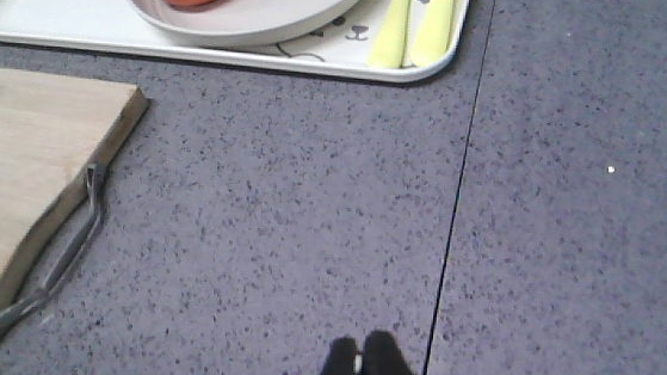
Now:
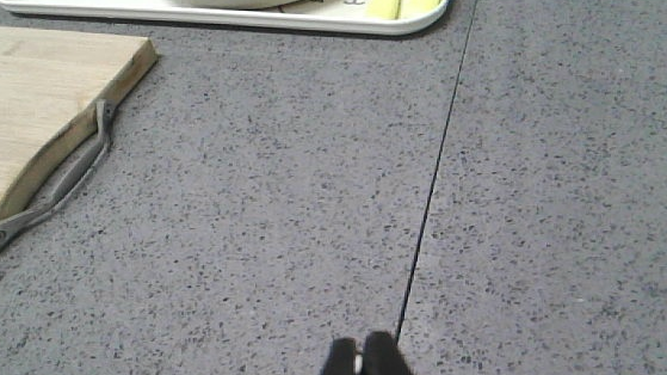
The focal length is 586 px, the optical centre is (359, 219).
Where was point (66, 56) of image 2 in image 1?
[51, 108]
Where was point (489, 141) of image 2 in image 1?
[502, 221]
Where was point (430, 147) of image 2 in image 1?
[439, 226]
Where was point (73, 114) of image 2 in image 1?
[62, 184]
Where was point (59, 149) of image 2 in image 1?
[48, 225]
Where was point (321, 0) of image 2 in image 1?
[321, 34]
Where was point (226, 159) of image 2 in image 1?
[225, 235]
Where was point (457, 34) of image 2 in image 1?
[467, 80]
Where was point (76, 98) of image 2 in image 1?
[65, 164]
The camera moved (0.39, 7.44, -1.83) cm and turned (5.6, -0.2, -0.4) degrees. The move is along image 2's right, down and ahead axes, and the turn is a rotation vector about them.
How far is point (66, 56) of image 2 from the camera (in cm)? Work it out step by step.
Same point in image 1: (51, 108)
Lens distortion: small
Corrected for the turn = (51, 108) rotated by (-5.6, 0.2, 0.4) degrees = (58, 164)
Disparity in y = 164 - 56 = 108 px
Pixels from centre = 164 - 219 = -55 px
Depth = (focal length * move down - pixels from centre * move ahead) / disparity = (586 * 7.44 - (-55) * (-1.83)) / 108 = (4359.84 - 100.65) / 108 = 4259.19 / 108 = 39.4 cm
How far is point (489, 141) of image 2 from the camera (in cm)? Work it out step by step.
Same point in image 1: (502, 221)
Lens distortion: small
Corrected for the turn = (502, 221) rotated by (-5.6, 0.2, 0.4) degrees = (505, 280)
Disparity in y = 280 - 141 = 139 px
Pixels from centre = 280 - 219 = 61 px
Depth = (focal length * move down - pixels from centre * move ahead) / disparity = (586 * 7.44 - 61 * (-1.83)) / 139 = (4359.84 - (-111.63)) / 139 = 4471.47 / 139 = 32.2 cm
